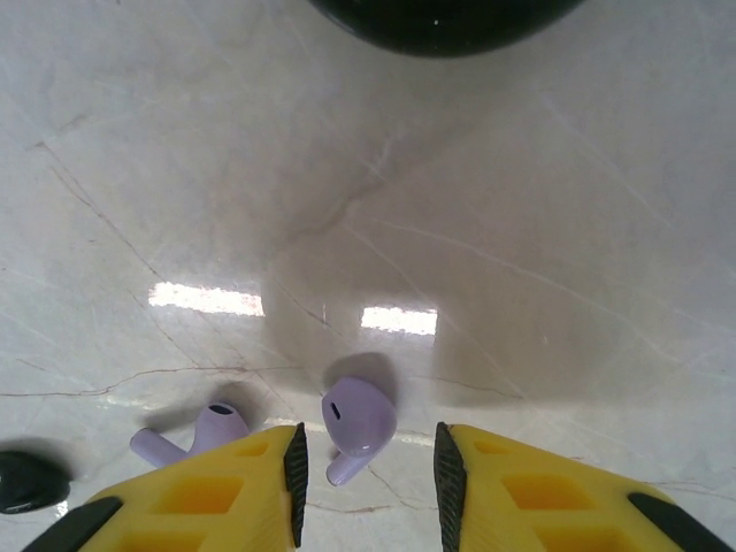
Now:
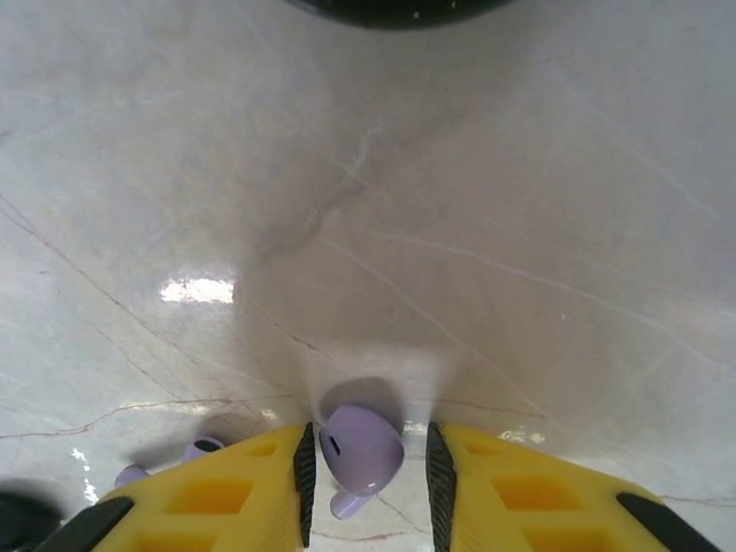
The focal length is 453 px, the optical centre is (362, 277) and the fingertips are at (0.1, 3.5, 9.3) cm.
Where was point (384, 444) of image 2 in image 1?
[380, 416]
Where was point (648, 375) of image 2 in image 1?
[613, 364]
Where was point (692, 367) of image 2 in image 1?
[650, 358]
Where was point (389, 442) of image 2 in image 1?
[384, 414]
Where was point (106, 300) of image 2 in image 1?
[145, 270]
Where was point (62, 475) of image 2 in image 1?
[77, 435]
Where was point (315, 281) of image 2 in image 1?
[333, 262]
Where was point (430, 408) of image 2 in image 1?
[423, 385]
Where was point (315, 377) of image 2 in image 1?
[324, 351]
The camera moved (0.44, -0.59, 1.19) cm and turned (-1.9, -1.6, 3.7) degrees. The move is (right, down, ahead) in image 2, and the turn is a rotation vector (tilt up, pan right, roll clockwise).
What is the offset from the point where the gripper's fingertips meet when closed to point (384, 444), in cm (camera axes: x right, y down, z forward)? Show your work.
Same point in image 1: (380, 416)
Lens distortion: small
Without the rotation = (380, 416) rotated by (1.9, 1.6, -3.7) degrees = (401, 398)
Disparity in y = 398 - 444 = -46 px
Pixels from centre = 398 - 277 = 121 px
Depth = (focal length * move down - pixels from centre * move ahead) / disparity = (453 * (-0.59) - 121 * 1.19) / (-46) = (-267.27 - 143.99) / (-46) = -411.26 / (-46) = 8.9 cm
Right of the camera = (x - centre x) * depth / focal length = (384 - 362) * 8.9 / 453 = 0.4 cm
Down from the camera = (y - centre y) * depth / focal length = (444 - 277) * 8.9 / 453 = 3.3 cm
From the fingertips = (right, down, depth) - fingertips = (0.4, 3.3, 8.9) - (0.1, 3.5, 9.3) = (0.3, -0.2, -0.4) cm
Between the fingers? yes
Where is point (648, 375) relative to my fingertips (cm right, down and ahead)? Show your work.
Same point in image 1: (613, 364)
Lens distortion: small
Without the rotation = (613, 364) rotated by (1.9, 1.6, -3.7) degrees = (633, 333)
Disparity in y = 333 - 375 = -42 px
Pixels from centre = 333 - 277 = 56 px
Depth = (focal length * move down - pixels from centre * move ahead) / disparity = (453 * (-0.59) - 56 * 1.19) / (-42) = (-267.27 - 66.64) / (-42) = -333.91 / (-42) = 8.0 cm
Right of the camera = (x - centre x) * depth / focal length = (648 - 362) * 8.0 / 453 = 5.1 cm
Down from the camera = (y - centre y) * depth / focal length = (375 - 277) * 8.0 / 453 = 1.7 cm
From the fingertips = (right, down, depth) - fingertips = (5.1, 1.7, 8.0) - (0.1, 3.5, 9.3) = (5.0, -1.8, -1.3) cm
Between the fingers? no
